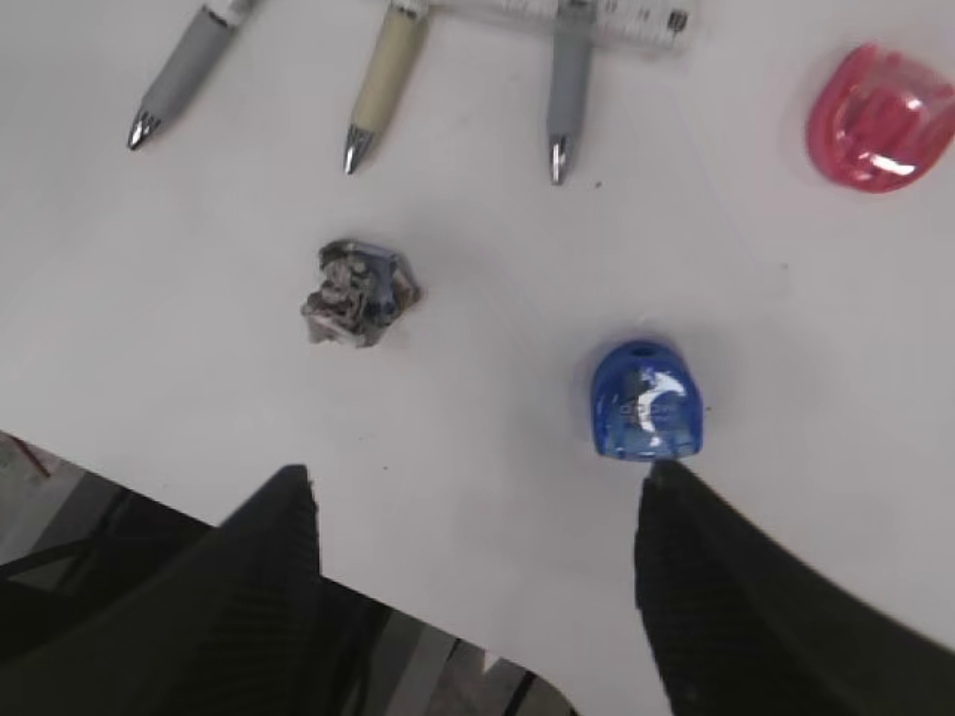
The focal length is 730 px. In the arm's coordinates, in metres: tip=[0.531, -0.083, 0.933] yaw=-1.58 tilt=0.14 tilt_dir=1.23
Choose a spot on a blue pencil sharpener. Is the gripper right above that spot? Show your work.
Blue pencil sharpener: pixel (645, 399)
Spot straight below the gripper: (519, 250)
Gap right in the picture ≈ 0.044 m
Gap up in the picture ≈ -0.044 m
Picture right, in the arm's axes = (cos(yaw), sin(yaw)) = (cos(-1.58), sin(-1.58)) = (-0.009, -1.000)
Picture up, in the arm's axes = (-sin(yaw), cos(yaw)) = (1.000, -0.009)
Move = gap right × picture right + gap up × picture up = 0.044 × (-0.009, -1.000) + (-0.044) × (1.000, -0.009) = (-0.044, -0.044) m
New position = tip + move = (0.531, -0.083) + (-0.044, -0.044) = (0.487, -0.127) m
Length of the move = √((-0.044)² + (-0.044)²) = 0.062 m
Lined up (within 0.02 m)? 0.062 ≥ 0.02, so no
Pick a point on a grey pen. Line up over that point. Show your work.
Grey pen: pixel (217, 21)
Spot straight below the gripper: (519, 250)
Gap right in the picture ≈ -0.098 m
Gap up in the picture ≈ 0.072 m
Picture right, in the arm's axes = (cos(yaw), sin(yaw)) = (cos(-1.58), sin(-1.58)) = (-0.009, -1.000)
Picture up, in the arm's axes = (-sin(yaw), cos(yaw)) = (1.000, -0.009)
Move = gap right × picture right + gap up × picture up = -0.098 × (-0.009, -1.000) + 0.072 × (1.000, -0.009) = (0.073, 0.097) m
New position = tip + move = (0.531, -0.083) + (0.073, 0.097) = (0.604, 0.014) m
Length of the move = √(0.073² + 0.097²) = 0.121 m
Lined up already (within 0.02 m)? 0.121 ≥ 0.02, so no
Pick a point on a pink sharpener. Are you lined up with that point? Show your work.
Pink sharpener: pixel (881, 130)
Spot straight below the gripper: (519, 250)
Gap right in the picture ≈ 0.106 m
Gap up in the picture ≈ 0.043 m
Picture right, in the arm's axes = (cos(yaw), sin(yaw)) = (cos(-1.58), sin(-1.58)) = (-0.009, -1.000)
Picture up, in the arm's axes = (-sin(yaw), cos(yaw)) = (1.000, -0.009)
Move = gap right × picture right + gap up × picture up = 0.106 × (-0.009, -1.000) + 0.043 × (1.000, -0.009) = (0.042, -0.106) m
New position = tip + move = (0.531, -0.083) + (0.042, -0.106) = (0.573, -0.189) m
Length of the move = √(0.042² + (-0.106)²) = 0.114 m
Lined up (within 0.02 m)? 0.114 ≥ 0.02, so no
